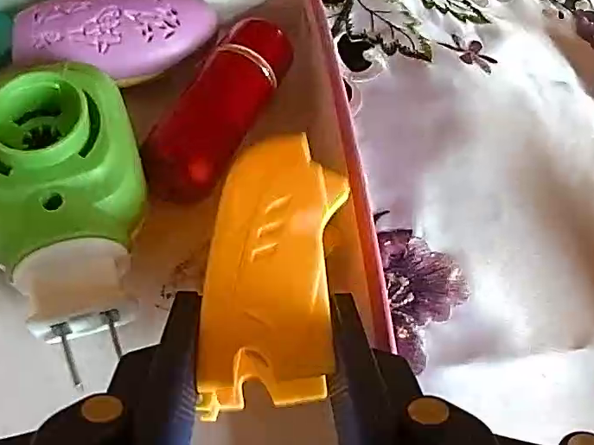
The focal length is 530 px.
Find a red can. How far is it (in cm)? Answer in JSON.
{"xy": [186, 152], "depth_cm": 15.2}
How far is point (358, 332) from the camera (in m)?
0.100
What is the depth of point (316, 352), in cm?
10.1
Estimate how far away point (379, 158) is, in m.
0.196
